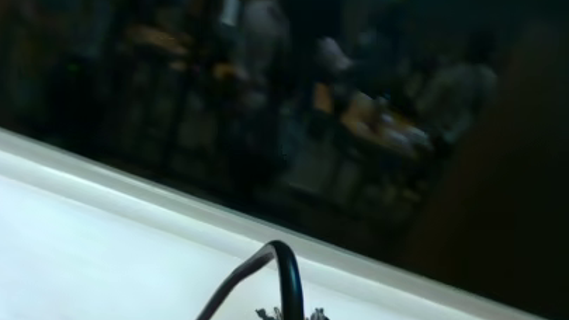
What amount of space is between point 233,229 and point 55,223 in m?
0.199

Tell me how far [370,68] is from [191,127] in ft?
0.890

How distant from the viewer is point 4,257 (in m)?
0.523

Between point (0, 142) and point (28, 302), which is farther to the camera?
point (28, 302)

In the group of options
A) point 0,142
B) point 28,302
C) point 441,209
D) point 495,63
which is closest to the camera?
point 0,142

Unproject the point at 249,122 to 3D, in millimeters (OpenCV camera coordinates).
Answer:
(-51, -53, 669)

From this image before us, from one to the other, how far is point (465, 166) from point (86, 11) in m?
0.581

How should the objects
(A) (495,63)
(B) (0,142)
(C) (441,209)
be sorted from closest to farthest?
(B) (0,142), (A) (495,63), (C) (441,209)

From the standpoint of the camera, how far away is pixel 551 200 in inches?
23.85

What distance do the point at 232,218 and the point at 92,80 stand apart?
1.137 ft

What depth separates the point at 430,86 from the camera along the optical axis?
2.006 feet

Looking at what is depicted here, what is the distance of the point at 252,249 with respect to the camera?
0.509 m

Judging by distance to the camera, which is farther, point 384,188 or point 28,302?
point 384,188

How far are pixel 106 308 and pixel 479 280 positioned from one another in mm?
512

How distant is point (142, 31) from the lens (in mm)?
666

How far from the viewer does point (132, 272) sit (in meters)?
0.520

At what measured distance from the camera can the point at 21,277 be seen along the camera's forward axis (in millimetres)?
531

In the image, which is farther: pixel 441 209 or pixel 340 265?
pixel 441 209

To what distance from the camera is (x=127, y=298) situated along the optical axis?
0.533m

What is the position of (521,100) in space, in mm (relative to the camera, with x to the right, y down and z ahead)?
(306, -76, 590)

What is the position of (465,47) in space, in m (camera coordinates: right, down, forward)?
(0.232, -0.144, 0.592)

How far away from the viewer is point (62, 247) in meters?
0.514

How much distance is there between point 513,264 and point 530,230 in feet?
0.180
